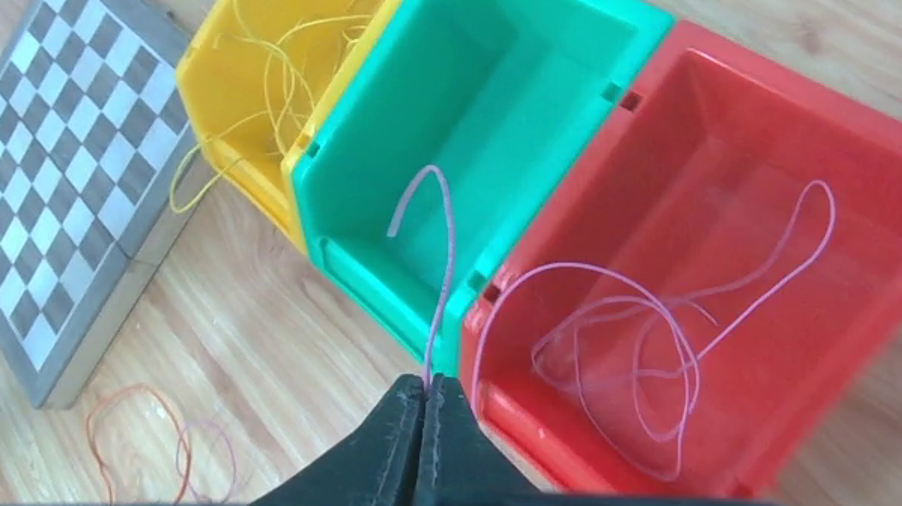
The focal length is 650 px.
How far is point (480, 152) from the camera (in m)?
0.356
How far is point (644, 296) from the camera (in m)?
0.304
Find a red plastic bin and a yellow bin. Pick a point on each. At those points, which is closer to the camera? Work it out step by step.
Red plastic bin: pixel (725, 131), depth ≈ 27.8 cm
Yellow bin: pixel (304, 9), depth ≈ 38.5 cm
Compare the depths: 27.8 < 38.5
Closer: red plastic bin
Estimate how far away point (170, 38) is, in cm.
46.4
